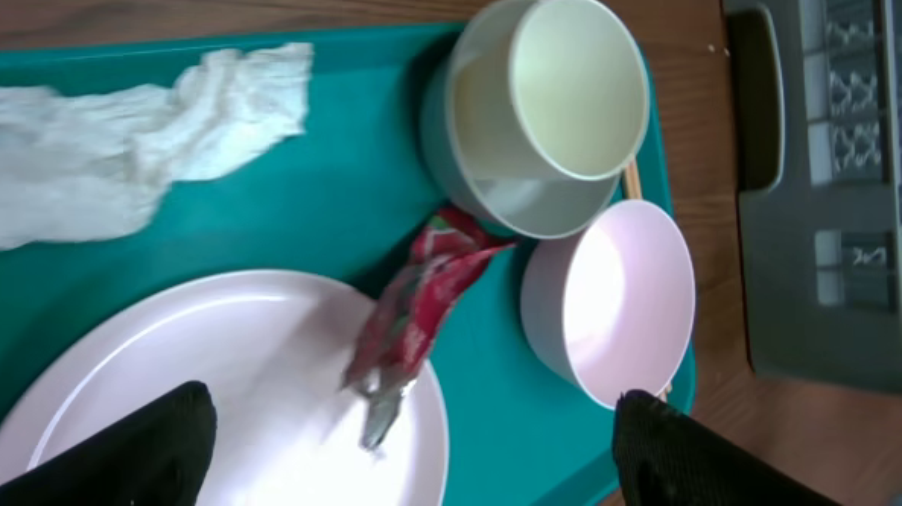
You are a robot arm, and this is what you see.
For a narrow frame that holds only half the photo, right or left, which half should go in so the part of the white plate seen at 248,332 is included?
Left.
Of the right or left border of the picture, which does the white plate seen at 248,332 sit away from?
Right.
